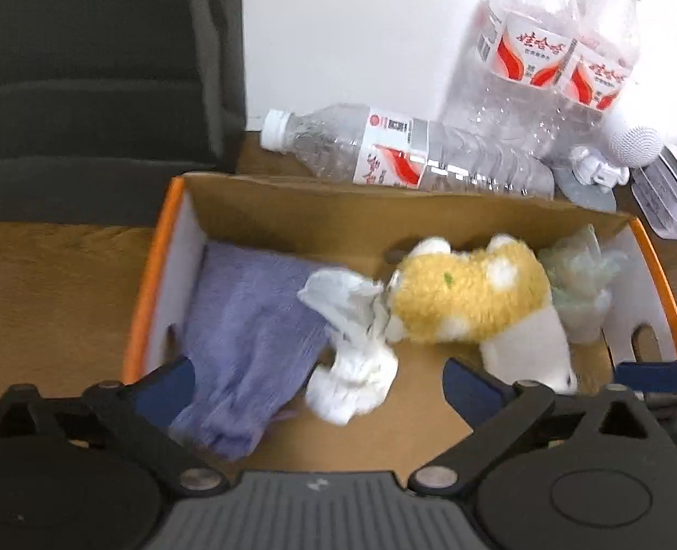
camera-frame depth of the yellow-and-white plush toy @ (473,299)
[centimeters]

around 21.4 cm

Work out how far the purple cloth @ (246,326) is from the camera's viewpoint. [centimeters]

around 20.3 cm

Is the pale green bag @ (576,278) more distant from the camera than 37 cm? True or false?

false

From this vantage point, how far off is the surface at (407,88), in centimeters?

around 32.4 cm

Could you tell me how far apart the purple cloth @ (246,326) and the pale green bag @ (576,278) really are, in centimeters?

around 21.0 cm

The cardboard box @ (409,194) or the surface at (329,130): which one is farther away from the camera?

the surface at (329,130)

